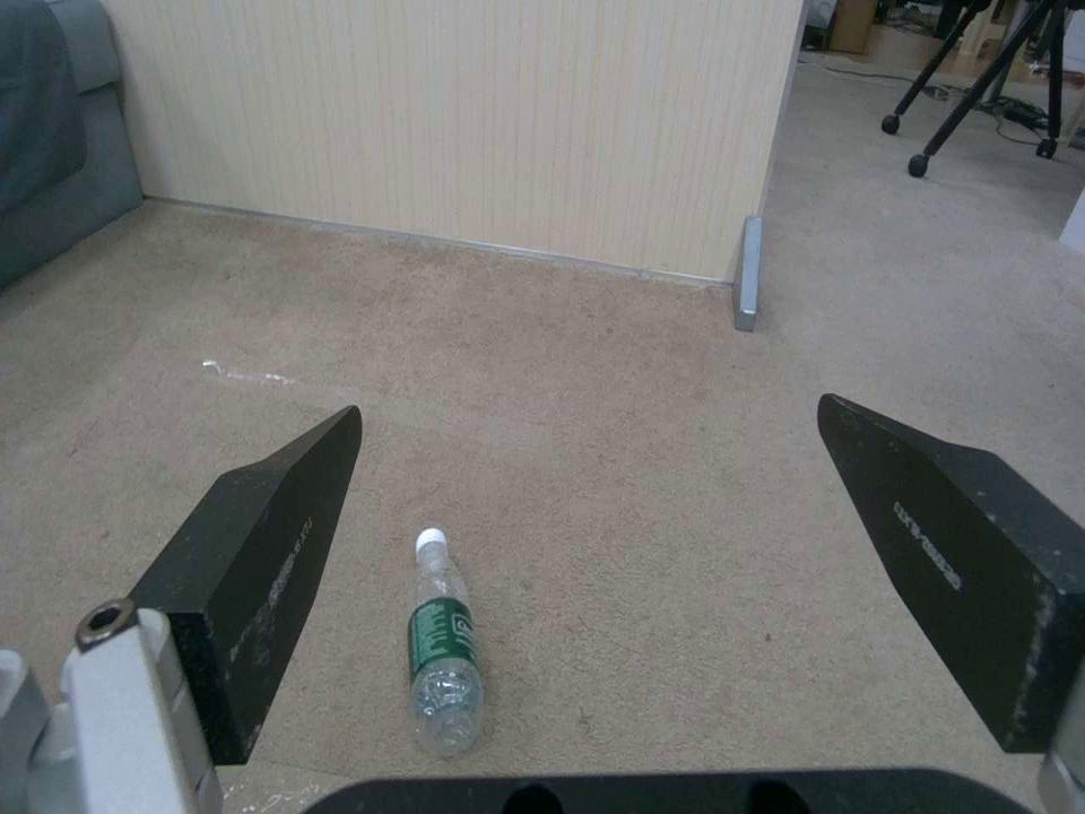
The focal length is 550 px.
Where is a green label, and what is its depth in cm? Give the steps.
Pixel: (439, 629)
Edge pixels: (408, 640), (472, 633)
Size in pixels = sqrt((472 - 408)^2 + (640 - 633)^2) = 64 px
Real size: about 5.6 cm
Distance from the camera = focal length * real size / size in pixels = 550 * 5.6 / 64 = 48.1 cm
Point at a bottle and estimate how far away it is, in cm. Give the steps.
Pixel: (446, 682)
Edge pixels: (408, 643), (473, 640)
Size in pixels = sqrt((473 - 408)^2 + (643 - 640)^2) = 65 px
Real size: about 5.7 cm
Distance from the camera = focal length * real size / size in pixels = 550 * 5.7 / 65 = 48.2 cm
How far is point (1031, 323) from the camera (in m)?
1.107
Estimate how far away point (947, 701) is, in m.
0.537
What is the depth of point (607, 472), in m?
0.724
